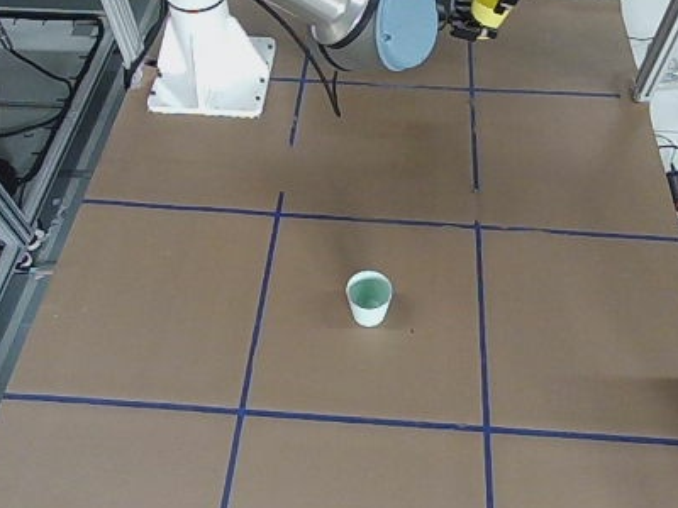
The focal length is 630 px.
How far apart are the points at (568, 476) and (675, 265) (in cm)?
47.6
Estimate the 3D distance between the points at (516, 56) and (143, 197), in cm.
93.9
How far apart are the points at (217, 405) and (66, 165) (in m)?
1.708
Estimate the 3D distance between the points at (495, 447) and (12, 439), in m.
0.768
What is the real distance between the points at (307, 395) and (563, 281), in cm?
51.6
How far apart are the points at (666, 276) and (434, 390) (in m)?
0.501
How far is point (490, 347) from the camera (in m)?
1.088
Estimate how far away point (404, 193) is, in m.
1.287
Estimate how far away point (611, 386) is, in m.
1.050
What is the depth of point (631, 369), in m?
1.064
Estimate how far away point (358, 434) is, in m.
1.002
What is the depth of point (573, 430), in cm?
100.6
